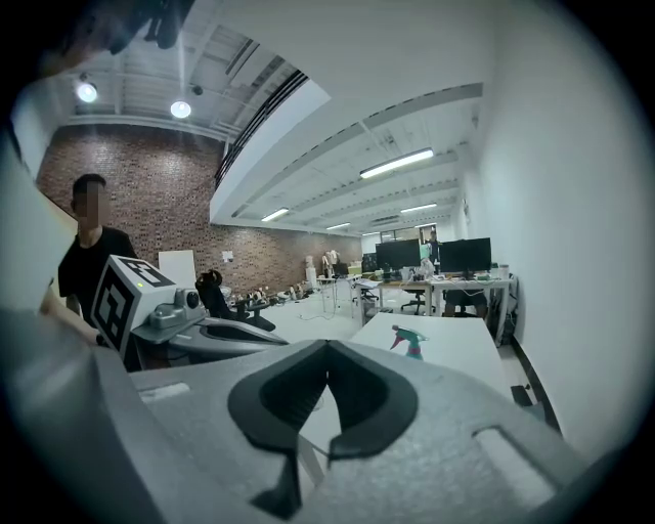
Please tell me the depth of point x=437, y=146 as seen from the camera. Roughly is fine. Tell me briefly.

Somewhere near 2.0 m.

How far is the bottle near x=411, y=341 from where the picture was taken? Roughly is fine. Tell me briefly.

0.3 m, roughly.

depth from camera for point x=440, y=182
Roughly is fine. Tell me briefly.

3.3 m, roughly.

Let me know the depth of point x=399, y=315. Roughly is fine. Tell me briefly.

0.8 m.

